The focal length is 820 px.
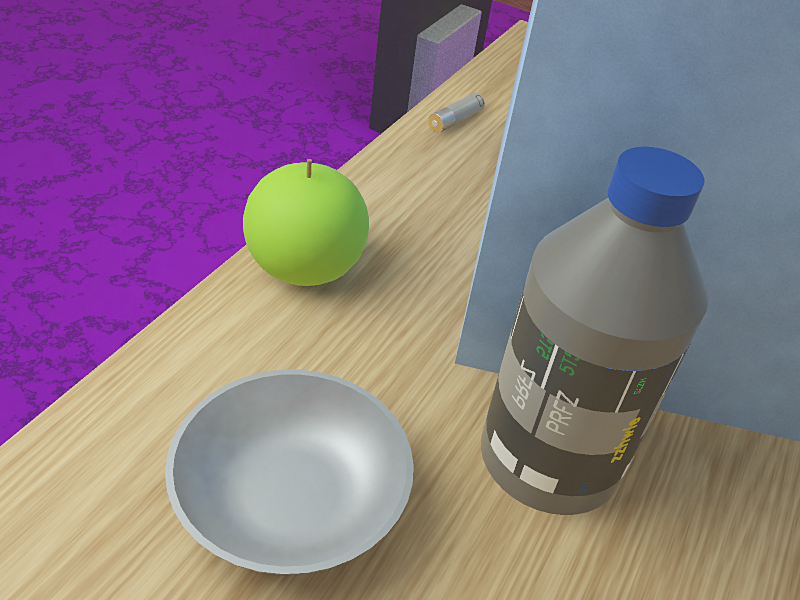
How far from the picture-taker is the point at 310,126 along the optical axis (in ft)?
7.25

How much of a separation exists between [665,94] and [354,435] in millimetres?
196

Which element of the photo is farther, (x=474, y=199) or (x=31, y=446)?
(x=474, y=199)

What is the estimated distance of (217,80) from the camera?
2.33 m

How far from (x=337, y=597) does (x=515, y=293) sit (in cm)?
15.8

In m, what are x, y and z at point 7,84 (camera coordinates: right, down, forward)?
(-1.045, -0.574, 2.194)

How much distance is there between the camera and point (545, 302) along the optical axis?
1.007ft

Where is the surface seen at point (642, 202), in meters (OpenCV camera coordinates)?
(0.082, -0.033, 0.279)

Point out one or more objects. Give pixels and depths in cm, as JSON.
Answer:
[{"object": "bottle", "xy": [597, 338], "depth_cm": 29.7}]

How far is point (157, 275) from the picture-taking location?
1719 millimetres

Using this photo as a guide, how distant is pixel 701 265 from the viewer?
14.16 inches

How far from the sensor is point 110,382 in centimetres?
39.6

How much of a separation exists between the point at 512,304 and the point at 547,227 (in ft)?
0.16

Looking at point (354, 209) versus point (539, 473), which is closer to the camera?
point (539, 473)

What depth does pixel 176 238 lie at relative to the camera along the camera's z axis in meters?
1.81

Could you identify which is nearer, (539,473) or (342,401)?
(539,473)

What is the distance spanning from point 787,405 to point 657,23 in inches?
8.23

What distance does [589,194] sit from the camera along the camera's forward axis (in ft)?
1.14
